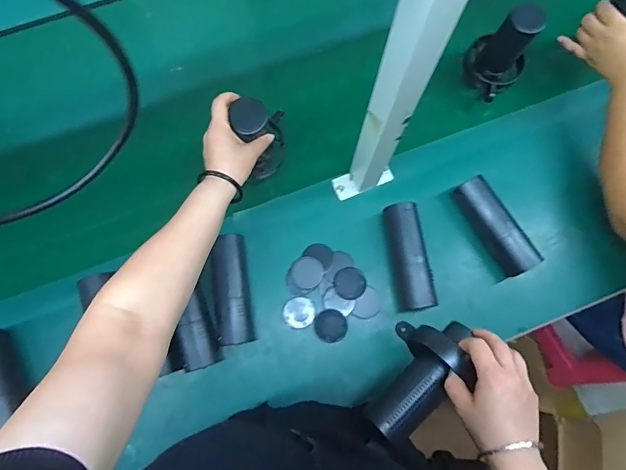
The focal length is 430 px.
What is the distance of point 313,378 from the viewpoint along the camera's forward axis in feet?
2.135

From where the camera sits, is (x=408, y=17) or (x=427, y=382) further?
(x=427, y=382)

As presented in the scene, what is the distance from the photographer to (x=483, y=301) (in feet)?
2.247

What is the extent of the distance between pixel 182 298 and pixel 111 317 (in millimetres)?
79

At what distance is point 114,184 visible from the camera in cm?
80.1

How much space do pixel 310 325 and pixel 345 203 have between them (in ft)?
0.682

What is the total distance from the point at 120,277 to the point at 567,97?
0.803 m

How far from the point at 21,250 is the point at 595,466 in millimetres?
1305

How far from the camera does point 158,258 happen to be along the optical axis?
1.460 feet

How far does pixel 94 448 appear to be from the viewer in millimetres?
292

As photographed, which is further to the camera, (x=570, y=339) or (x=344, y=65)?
(x=570, y=339)

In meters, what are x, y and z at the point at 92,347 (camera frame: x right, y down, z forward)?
(-0.188, 0.096, 0.364)

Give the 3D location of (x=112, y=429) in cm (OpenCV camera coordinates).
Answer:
(-14.6, 14.1, 31.3)

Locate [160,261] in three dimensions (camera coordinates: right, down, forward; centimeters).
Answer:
(-15.8, 2.7, 44.4)

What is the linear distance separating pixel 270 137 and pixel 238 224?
0.572 ft

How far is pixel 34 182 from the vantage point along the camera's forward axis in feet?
2.490

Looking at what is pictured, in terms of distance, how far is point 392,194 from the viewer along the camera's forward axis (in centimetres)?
71.8

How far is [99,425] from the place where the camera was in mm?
304

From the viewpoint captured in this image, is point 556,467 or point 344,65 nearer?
point 344,65

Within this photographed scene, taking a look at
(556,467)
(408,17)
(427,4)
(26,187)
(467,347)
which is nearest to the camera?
(427,4)

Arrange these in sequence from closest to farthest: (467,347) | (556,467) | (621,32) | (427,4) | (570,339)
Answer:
(427,4) < (467,347) < (621,32) < (556,467) < (570,339)

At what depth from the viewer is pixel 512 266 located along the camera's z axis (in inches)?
26.36

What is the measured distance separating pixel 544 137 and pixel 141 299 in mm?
734
